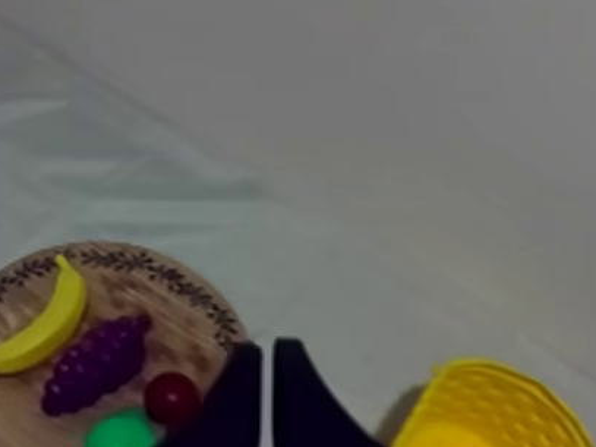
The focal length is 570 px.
### Find the distance between pixel (412, 128) and the camera.
Approx. 57.1 cm.

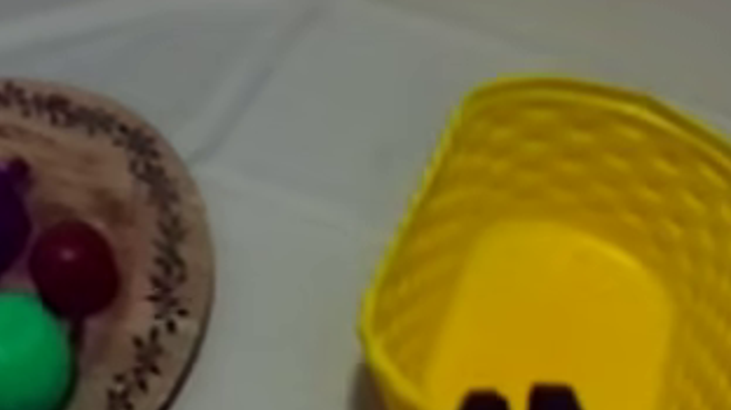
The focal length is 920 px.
### Find the distance between pixel (575, 270) and the camera.
Approx. 51.9 cm.

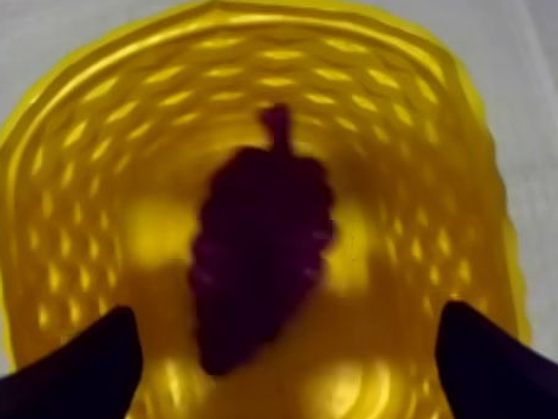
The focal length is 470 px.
### Find the distance between pixel (60, 125) and the camera.
Approx. 17.3 cm.

